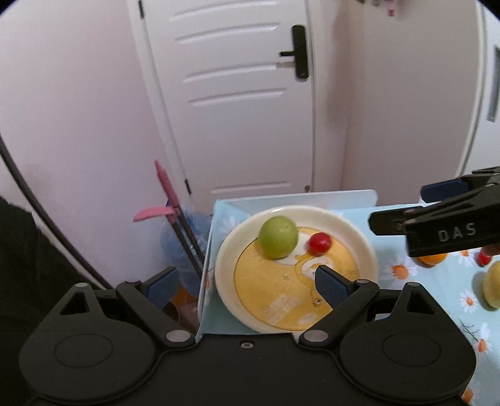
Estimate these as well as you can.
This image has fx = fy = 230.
Reading the photo left to right like a line of English text, do you come to the pink handle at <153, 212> before or after the photo's centre?
(A) after
(B) before
B
If the camera pans steadily, which direction, right or left, makes the pink handle drop out of view soonest?
(A) right
(B) left
A
Assuming identical actual sizes, which would cover fewer pixels: the small red fruit at <320, 243> or the pink handle?
(A) the small red fruit
(B) the pink handle
B
